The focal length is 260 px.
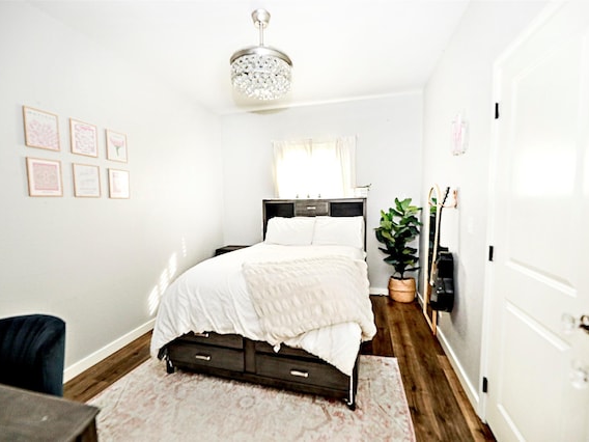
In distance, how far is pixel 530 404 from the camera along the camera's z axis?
113cm

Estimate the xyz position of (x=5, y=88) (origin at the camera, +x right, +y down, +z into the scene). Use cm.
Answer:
(-189, -87, 171)

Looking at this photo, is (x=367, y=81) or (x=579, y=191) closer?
(x=579, y=191)

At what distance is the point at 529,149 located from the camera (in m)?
1.15

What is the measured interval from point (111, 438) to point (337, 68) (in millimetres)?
3568

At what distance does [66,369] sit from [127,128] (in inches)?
83.9

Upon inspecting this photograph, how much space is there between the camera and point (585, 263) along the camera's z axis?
844 millimetres

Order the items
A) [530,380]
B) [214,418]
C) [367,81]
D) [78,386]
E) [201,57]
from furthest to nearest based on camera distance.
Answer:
[367,81] > [201,57] > [78,386] > [214,418] > [530,380]

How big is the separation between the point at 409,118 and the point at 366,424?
351cm

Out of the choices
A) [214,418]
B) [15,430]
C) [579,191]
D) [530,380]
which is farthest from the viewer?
[214,418]

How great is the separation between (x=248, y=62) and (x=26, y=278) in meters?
2.18

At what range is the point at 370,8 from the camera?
195 cm

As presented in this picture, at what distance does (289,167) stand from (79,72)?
2513 mm

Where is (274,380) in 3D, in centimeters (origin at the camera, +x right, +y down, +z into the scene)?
(-14, 111, 181)

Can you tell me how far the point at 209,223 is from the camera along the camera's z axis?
3.99 m

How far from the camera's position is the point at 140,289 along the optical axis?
108 inches

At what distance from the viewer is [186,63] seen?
2695 mm

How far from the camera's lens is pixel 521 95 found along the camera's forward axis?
4.01ft

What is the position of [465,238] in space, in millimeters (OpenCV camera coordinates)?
(1272, 128, 1927)

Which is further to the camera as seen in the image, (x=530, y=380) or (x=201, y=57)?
(x=201, y=57)

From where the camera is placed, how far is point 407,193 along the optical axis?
12.0 ft

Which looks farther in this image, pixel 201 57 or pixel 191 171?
pixel 191 171

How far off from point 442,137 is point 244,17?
6.77ft
